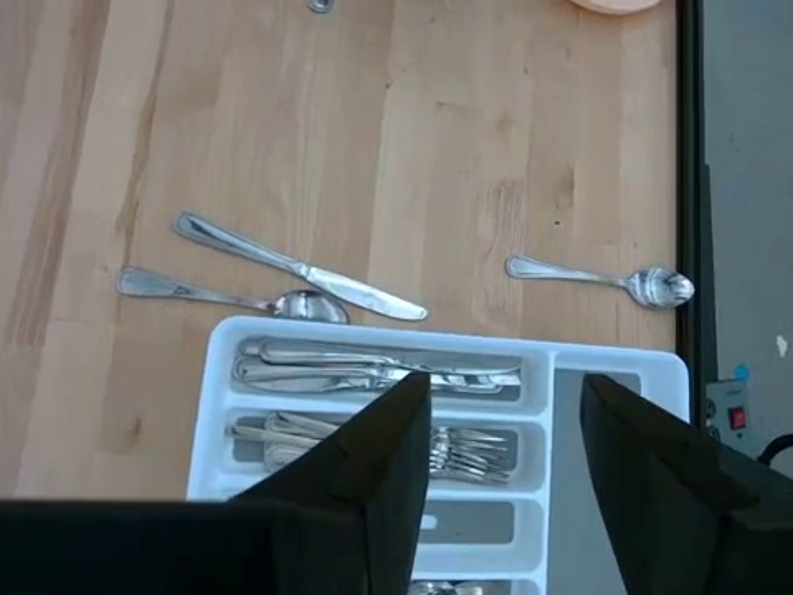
- How far ahead along the tool axis is the white tray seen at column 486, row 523 from the TCP? No need to be exact. Reply in plain English.
- To be level with the white tray, the gripper must still advance 26 centimetres.
- Moving forward 70 centimetres along where it's aimed, does the hand stay short of the knife seen at column 194, row 228? Write 1 for yes and 0 for no.
- 0
- Along the approach vector, what's the offset from the TCP to the spoon seen at column 660, row 288? No need to be exact. Reply in plain English.
- Along where the gripper points, the separation between its tips and the spoon seen at column 660, row 288 is 38 centimetres.
- Must the end effector translate rightward to align with the spoon seen at column 660, row 288? Write 1 for yes and 0 for no.
- 1
- Tell me which way, left or right, the TCP should go for the knife seen at column 194, row 228. Reply in plain English.
- From the hand's current position, the knife seen at column 194, row 228 is to the left.
